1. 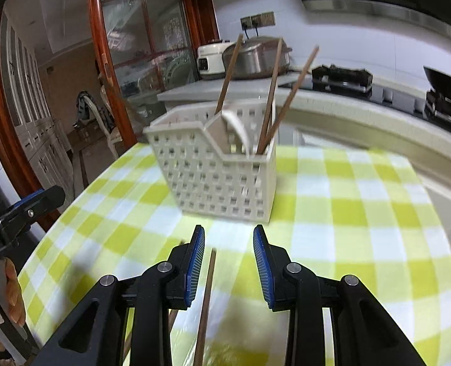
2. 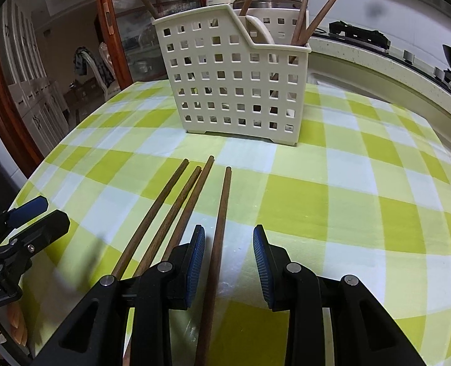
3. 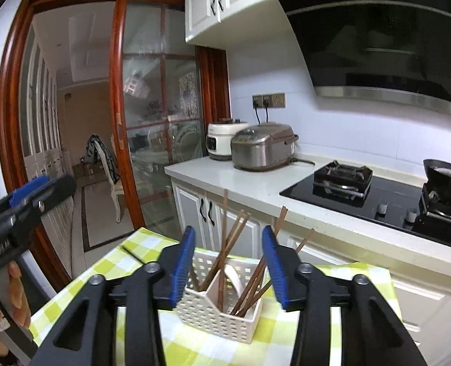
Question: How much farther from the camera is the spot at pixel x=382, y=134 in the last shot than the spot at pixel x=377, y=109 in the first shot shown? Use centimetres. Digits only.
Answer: 36.9

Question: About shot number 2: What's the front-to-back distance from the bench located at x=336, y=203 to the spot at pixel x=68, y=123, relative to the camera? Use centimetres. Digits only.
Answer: 259.6

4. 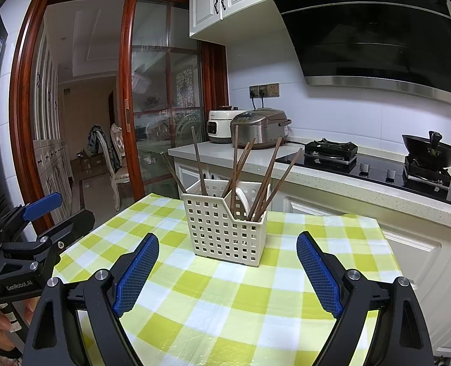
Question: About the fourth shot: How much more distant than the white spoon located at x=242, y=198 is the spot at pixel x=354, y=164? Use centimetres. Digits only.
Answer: 27.3

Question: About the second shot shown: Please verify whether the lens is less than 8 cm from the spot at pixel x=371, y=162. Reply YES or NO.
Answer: NO.

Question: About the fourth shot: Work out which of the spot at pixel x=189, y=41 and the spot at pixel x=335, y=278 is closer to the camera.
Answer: spot at pixel x=335, y=278

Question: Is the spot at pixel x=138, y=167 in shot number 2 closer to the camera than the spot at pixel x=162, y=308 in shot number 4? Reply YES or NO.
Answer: YES.

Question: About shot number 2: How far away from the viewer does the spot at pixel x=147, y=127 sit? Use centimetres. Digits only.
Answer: 27.2

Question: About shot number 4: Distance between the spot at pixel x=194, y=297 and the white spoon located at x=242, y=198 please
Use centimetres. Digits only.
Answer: 20.6

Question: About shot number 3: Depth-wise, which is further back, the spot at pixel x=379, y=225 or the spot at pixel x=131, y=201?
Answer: spot at pixel x=131, y=201

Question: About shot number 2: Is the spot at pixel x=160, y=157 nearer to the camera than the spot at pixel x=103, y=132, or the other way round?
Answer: spot at pixel x=160, y=157

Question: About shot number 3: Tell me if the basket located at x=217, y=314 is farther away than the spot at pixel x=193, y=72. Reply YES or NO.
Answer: NO.

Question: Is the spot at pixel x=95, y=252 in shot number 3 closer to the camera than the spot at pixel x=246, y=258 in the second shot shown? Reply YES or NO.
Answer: NO.

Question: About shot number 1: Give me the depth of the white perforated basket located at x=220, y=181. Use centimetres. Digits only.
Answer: 22.9

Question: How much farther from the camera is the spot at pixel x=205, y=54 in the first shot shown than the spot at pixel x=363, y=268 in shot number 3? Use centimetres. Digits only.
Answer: 55.2

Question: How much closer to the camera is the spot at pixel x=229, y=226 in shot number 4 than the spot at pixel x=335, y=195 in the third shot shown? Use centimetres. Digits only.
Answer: 24.8

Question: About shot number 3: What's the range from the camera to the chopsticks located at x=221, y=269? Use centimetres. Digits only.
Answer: 27.7

